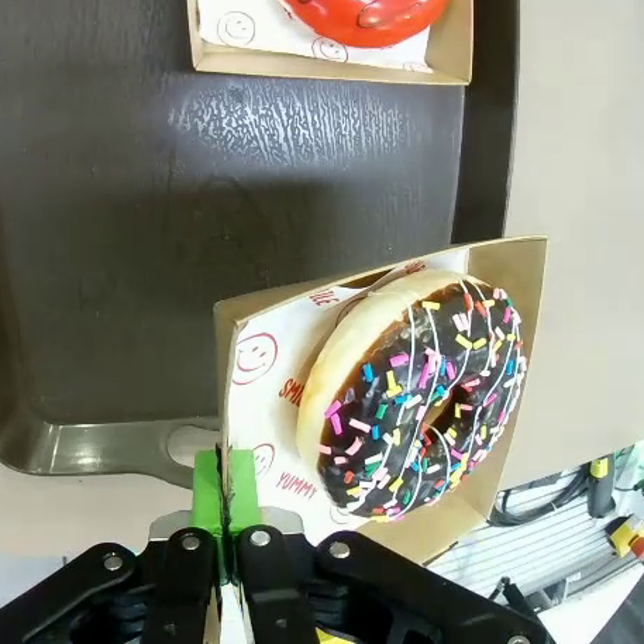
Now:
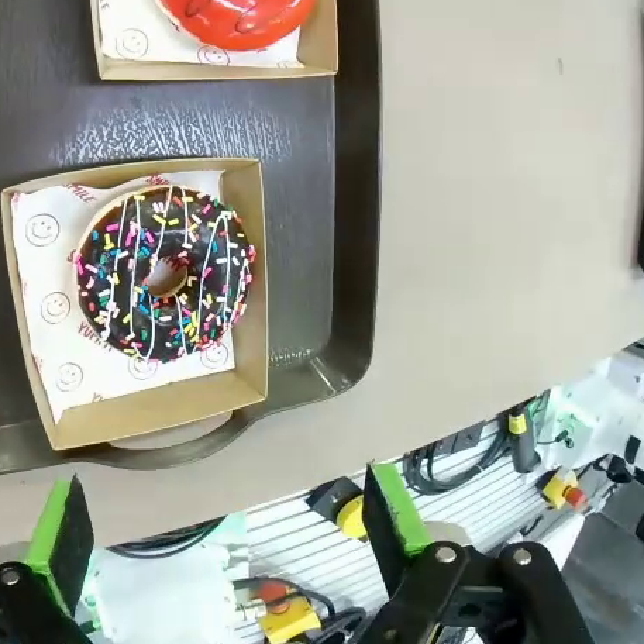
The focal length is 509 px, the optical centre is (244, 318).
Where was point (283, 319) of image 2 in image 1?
hidden
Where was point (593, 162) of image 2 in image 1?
out of view
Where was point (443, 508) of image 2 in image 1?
[508, 541]
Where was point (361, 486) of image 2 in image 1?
hidden
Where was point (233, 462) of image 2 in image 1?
hidden
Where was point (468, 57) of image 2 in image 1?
[608, 77]
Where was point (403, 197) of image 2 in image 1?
[526, 228]
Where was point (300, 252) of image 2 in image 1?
hidden
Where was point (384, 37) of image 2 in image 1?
[521, 45]
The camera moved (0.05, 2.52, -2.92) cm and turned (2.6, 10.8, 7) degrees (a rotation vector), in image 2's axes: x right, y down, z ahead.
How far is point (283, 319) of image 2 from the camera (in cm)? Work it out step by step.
Match in image 1: hidden, so can't triangulate
Depth ≈ 33.6 cm
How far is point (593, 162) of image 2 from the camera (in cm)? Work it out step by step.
Match in image 1: out of view, so can't triangulate
Depth ≈ 43.3 cm
